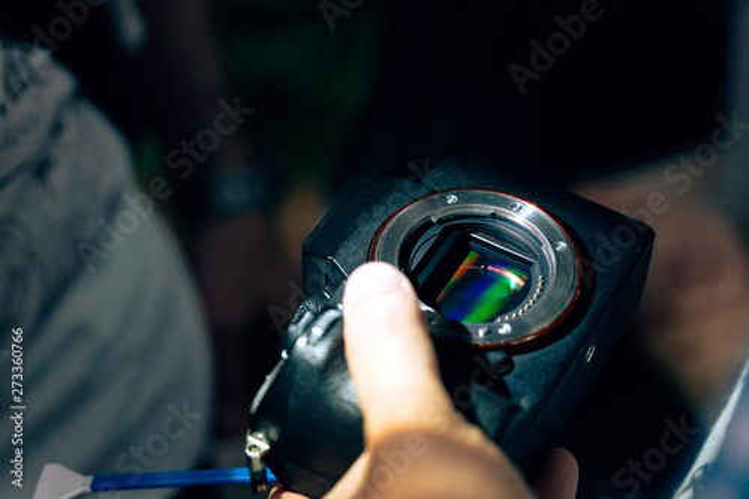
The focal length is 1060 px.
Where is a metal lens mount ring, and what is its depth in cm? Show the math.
Position in the image: (499, 231)
Edge pixels: (391, 216), (575, 298)
Span in the image = sqrt((575 - 391)^2 + (298 - 216)^2) = 201 px
Actual span ≈ 5.8 cm
Distance from the camera = focal length * actual span / span in the image = 1060 * 5.8 / 201 = 30.6 cm
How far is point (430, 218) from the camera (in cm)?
31.0
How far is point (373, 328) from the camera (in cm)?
26.4
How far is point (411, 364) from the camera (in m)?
0.258
